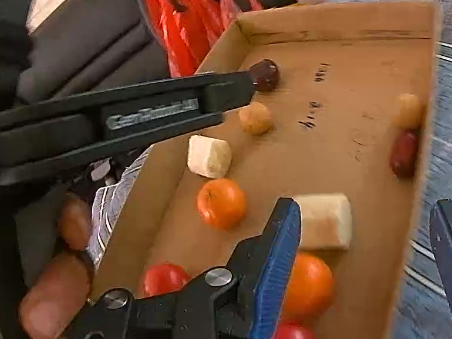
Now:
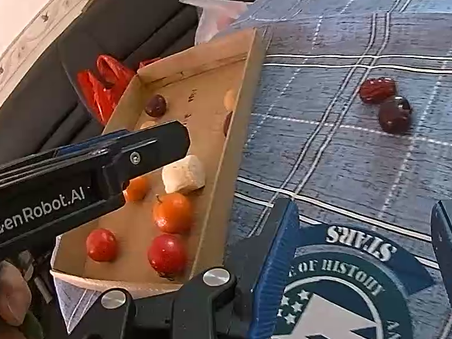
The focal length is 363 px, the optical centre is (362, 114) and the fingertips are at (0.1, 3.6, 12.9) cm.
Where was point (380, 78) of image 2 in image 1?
out of view
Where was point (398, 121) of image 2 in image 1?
out of view
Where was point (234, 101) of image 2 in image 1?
[423, 116]
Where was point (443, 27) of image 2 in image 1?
out of view
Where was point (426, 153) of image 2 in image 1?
out of view
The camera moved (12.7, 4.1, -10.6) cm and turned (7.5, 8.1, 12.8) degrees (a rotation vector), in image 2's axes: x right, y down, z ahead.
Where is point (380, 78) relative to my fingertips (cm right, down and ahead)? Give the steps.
Same point in image 1: out of view, so can't triangulate
Depth by eye ≈ 29.6 cm
Right of the camera = (x - centre x) * depth / focal length = (380 - 362) * 29.6 / 363 = 1.5 cm
Down from the camera = (y - centre y) * depth / focal length = (78 - 114) * 29.6 / 363 = -2.9 cm
Offset = (right, down, depth) - fingertips = (1.5, -2.9, 29.6) - (0.1, 3.6, 12.9) = (1.4, -6.5, 16.7) cm
Between the fingers? no
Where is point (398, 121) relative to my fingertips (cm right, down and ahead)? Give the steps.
Same point in image 1: out of view, so can't triangulate
Depth by eye ≈ 26.3 cm
Right of the camera = (x - centre x) * depth / focal length = (398 - 362) * 26.3 / 363 = 2.6 cm
Down from the camera = (y - centre y) * depth / focal length = (121 - 114) * 26.3 / 363 = 0.5 cm
Offset = (right, down, depth) - fingertips = (2.6, 0.5, 26.3) - (0.1, 3.6, 12.9) = (2.5, -3.1, 13.4) cm
Between the fingers? no
